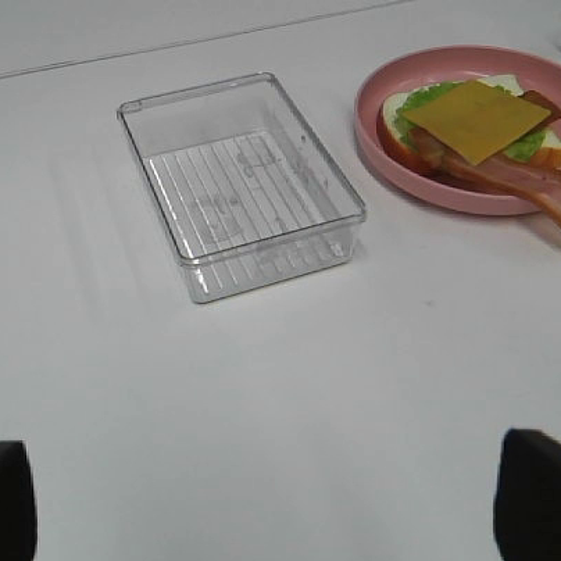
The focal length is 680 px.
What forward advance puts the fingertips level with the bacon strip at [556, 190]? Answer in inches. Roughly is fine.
15
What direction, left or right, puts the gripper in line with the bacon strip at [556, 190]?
right
